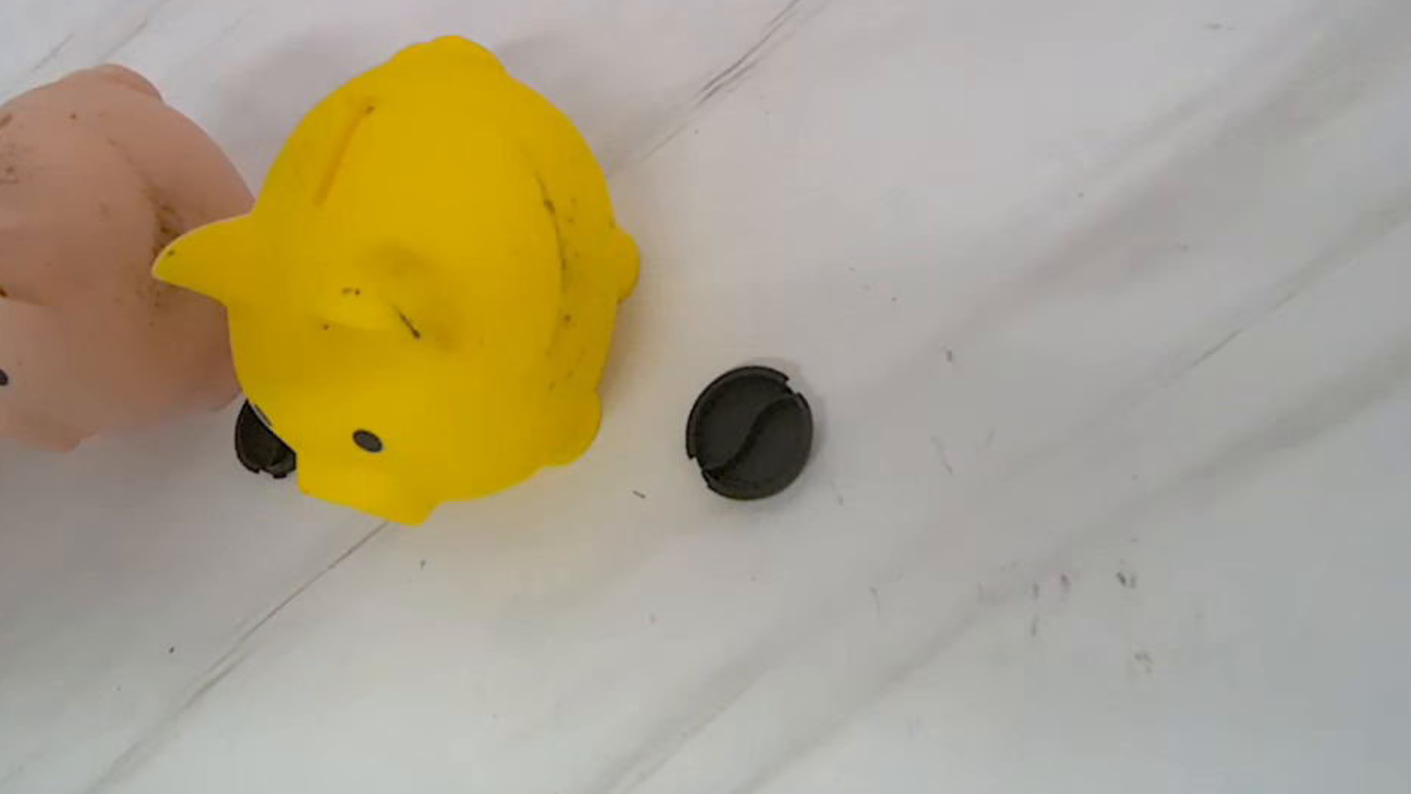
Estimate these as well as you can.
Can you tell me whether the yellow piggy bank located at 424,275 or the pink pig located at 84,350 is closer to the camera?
Going with the yellow piggy bank.
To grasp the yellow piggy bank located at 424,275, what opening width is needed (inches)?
Roughly 4.0 in.
